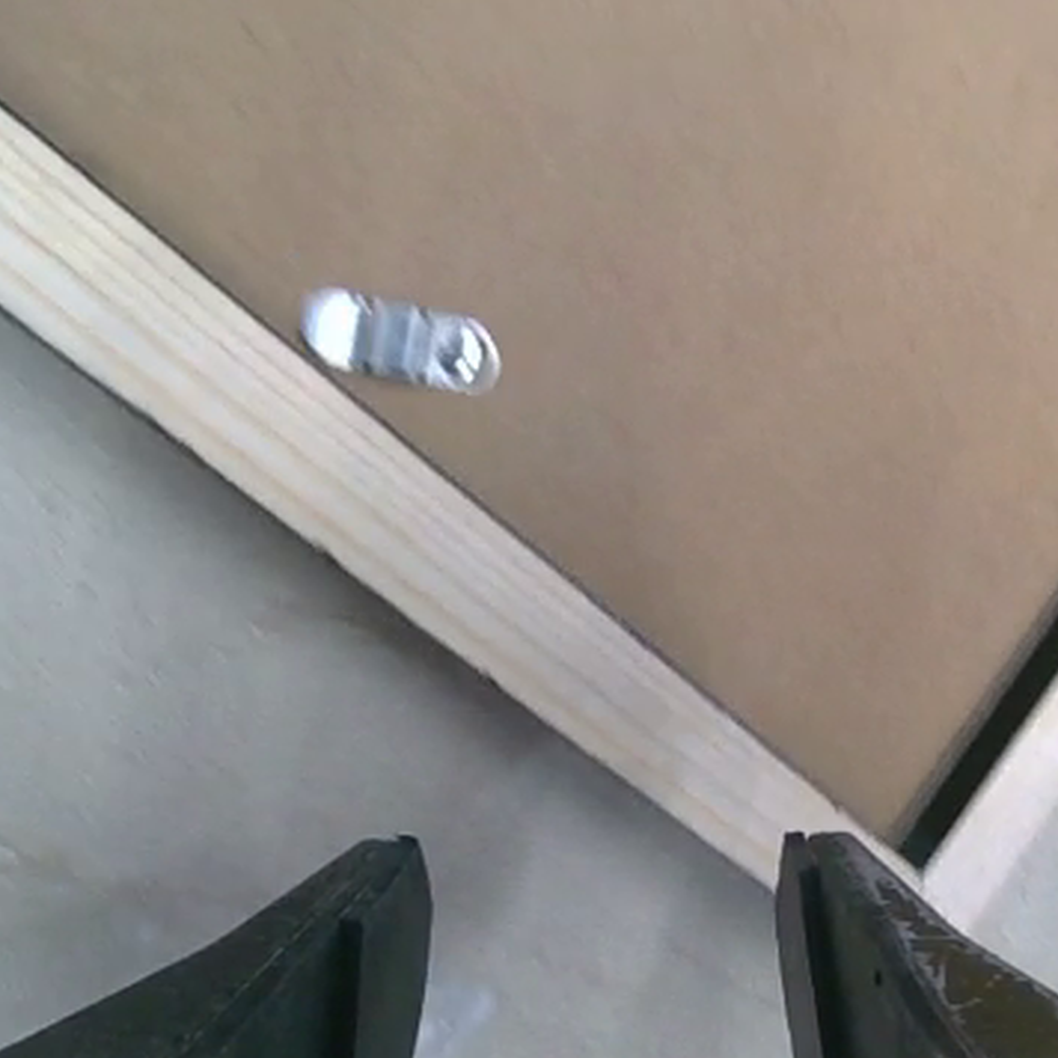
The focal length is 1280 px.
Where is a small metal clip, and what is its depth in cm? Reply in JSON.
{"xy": [381, 340], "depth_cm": 14.8}
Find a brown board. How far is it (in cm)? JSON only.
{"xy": [863, 191], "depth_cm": 17.3}
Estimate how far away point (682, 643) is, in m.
0.175
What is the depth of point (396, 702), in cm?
16.7
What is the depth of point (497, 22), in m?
0.146
